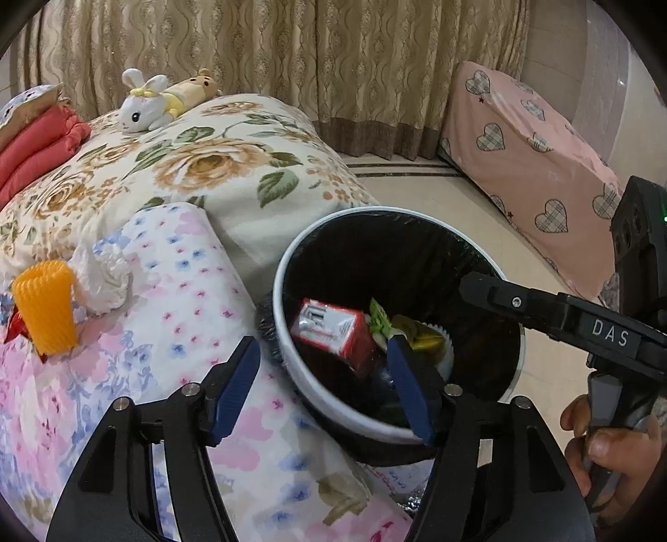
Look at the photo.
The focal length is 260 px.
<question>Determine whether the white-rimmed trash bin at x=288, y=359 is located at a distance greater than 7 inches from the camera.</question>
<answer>no</answer>
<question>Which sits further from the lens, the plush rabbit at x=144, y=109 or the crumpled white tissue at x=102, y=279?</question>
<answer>the plush rabbit</answer>
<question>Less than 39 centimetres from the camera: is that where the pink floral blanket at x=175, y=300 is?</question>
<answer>yes</answer>
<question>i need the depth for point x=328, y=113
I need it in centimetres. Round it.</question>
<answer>126 centimetres</answer>
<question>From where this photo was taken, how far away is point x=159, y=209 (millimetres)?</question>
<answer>281 millimetres</answer>
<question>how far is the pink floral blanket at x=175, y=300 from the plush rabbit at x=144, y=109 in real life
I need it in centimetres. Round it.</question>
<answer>59 centimetres</answer>
